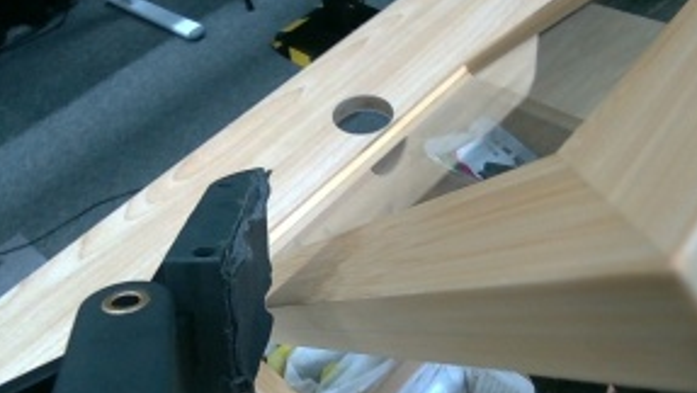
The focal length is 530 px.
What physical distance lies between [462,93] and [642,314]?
11.37 inches

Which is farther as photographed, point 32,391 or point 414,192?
point 414,192

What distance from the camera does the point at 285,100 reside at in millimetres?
459

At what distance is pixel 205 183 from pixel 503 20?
32.0 cm

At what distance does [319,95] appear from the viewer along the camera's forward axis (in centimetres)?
46.0

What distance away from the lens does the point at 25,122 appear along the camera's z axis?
1558 millimetres

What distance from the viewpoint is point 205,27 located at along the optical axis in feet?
5.950

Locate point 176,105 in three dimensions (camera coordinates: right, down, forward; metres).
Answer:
(-0.505, -0.265, 1.550)

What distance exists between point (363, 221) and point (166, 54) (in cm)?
164.9

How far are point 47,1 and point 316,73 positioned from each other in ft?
6.383

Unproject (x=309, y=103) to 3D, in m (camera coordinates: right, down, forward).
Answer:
(-0.033, -0.079, 0.455)

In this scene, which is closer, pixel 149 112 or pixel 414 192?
pixel 414 192

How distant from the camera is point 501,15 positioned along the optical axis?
20.41 inches

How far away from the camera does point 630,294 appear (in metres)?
0.051

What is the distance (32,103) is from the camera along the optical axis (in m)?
1.622

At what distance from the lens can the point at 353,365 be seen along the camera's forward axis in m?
0.246

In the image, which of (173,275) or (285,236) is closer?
(173,275)

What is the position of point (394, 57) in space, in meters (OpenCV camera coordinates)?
(0.042, -0.126, 0.488)

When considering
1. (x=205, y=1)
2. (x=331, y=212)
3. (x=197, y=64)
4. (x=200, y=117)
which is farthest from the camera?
(x=205, y=1)

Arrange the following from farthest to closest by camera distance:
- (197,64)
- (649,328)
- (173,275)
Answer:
(197,64) > (173,275) > (649,328)

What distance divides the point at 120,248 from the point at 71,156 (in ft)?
4.063

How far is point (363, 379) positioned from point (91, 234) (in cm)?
25.2

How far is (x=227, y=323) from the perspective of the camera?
8.6 cm
